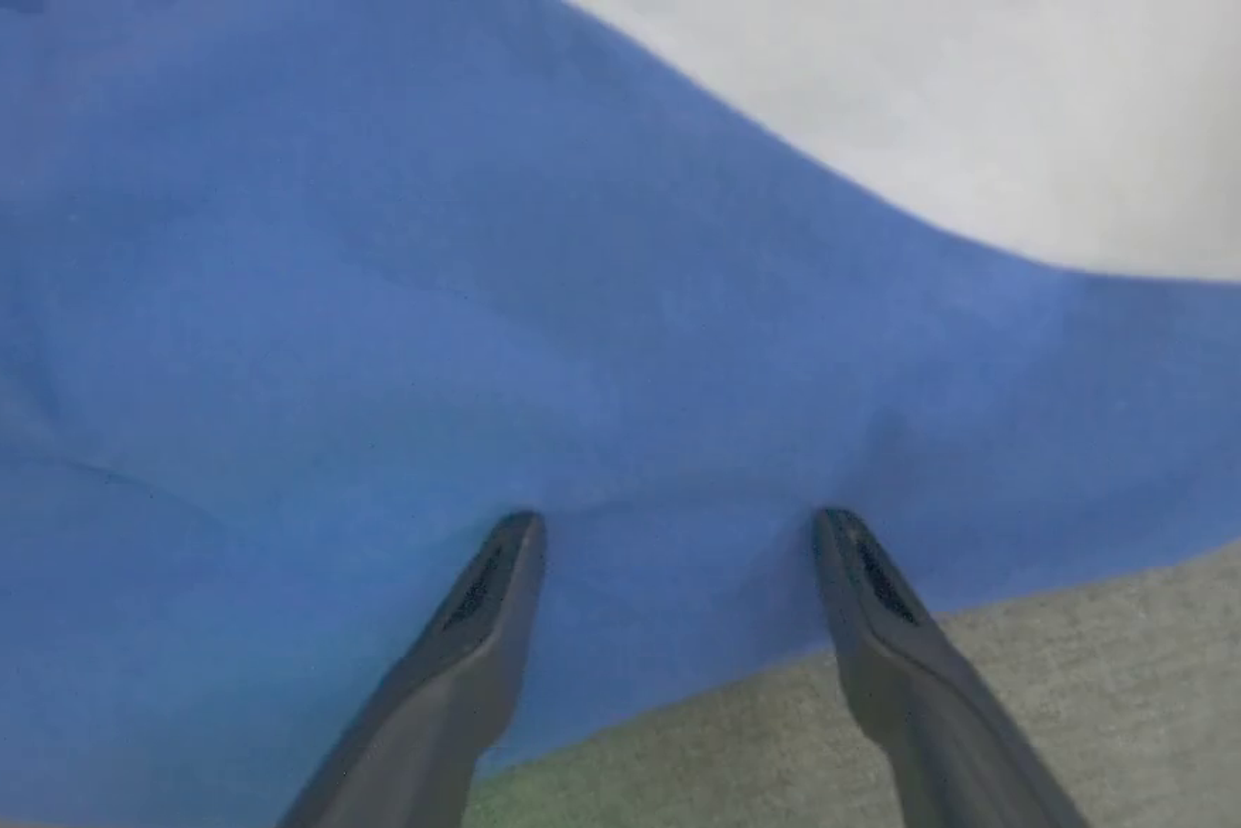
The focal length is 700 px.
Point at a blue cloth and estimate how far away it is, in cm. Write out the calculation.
Position in the image: (255, 285)
Edge pixels: (632, 47), (632, 715)
Span in the image = 715 - 47 = 668 px
Physical span ≈ 9.7 cm
Distance from the camera = focal length · physical span / span in the image = 700 · 9.7 / 668 = 10.2 cm
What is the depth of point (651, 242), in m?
0.10
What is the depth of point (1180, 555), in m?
0.10
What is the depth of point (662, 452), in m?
0.10
